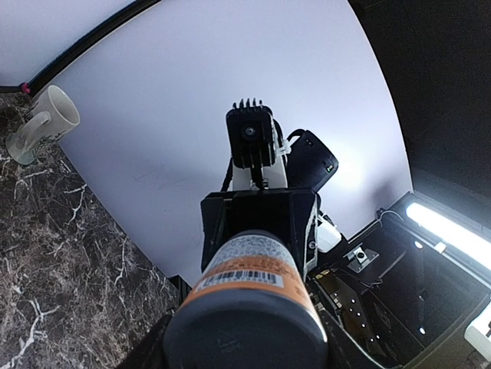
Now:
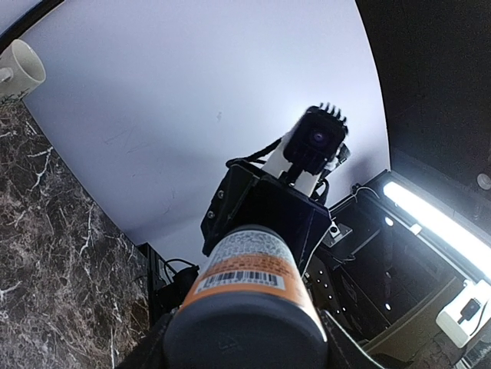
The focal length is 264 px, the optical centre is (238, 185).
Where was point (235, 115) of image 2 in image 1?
hidden
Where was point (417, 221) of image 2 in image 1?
[441, 239]
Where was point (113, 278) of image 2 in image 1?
[146, 307]
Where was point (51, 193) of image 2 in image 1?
[86, 227]
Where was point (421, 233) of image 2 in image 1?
[446, 251]
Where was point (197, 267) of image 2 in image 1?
hidden
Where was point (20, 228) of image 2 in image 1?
[59, 258]
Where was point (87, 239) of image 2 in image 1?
[121, 270]
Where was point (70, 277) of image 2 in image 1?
[106, 305]
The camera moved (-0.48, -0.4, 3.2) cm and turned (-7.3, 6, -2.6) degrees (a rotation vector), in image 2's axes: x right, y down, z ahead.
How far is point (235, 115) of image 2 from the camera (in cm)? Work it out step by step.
Same point in image 1: hidden, so can't triangulate
Depth ≈ 69.5 cm
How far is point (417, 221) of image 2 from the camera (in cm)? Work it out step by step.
Same point in image 1: (441, 239)
Lens distortion: too large to triangulate
Depth ≈ 65.8 cm
